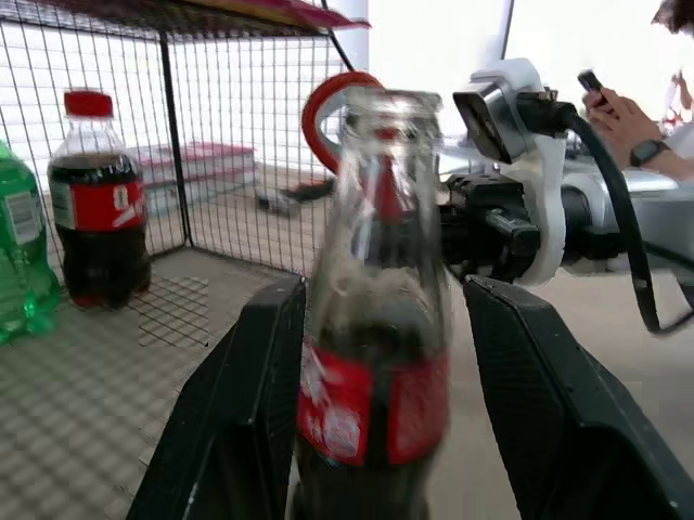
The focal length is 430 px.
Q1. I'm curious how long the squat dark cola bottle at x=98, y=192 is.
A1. Somewhere around 0.158 metres.

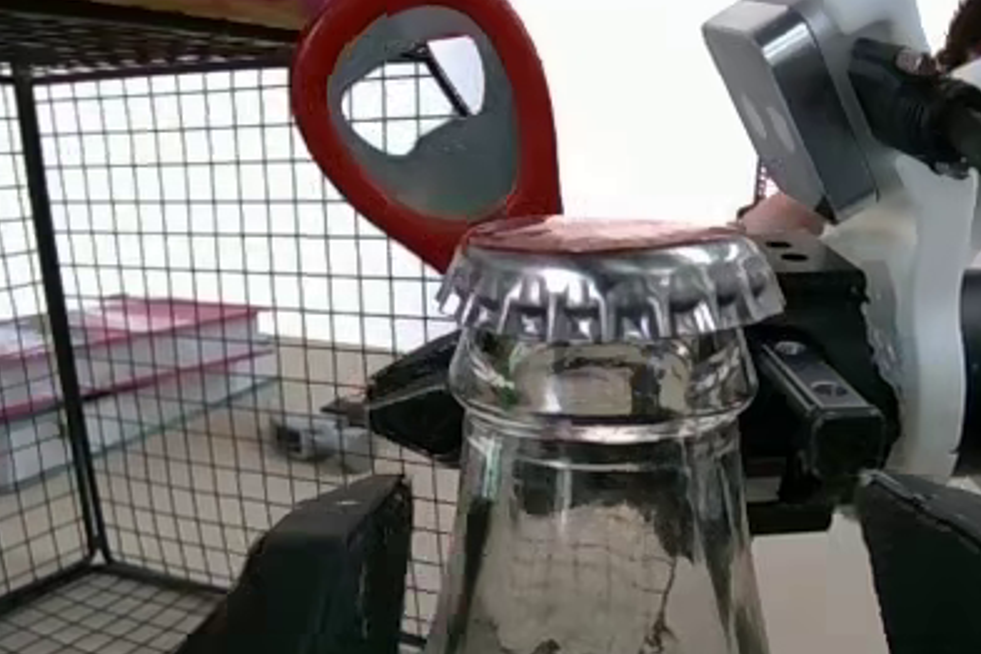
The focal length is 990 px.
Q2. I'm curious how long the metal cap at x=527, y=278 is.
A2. Somewhere around 0.034 metres.

